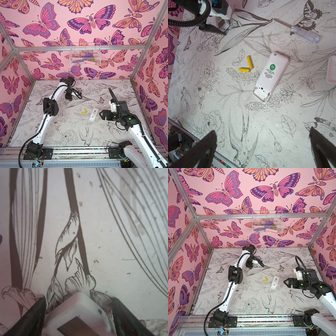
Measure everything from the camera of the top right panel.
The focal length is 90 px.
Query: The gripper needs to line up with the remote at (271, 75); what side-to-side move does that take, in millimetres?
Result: Right by 25 mm.
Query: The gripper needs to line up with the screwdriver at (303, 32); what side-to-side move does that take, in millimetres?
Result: Right by 102 mm.
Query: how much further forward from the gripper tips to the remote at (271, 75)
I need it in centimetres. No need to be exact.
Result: 17 cm.
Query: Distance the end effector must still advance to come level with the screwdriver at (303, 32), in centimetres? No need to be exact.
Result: 19 cm.
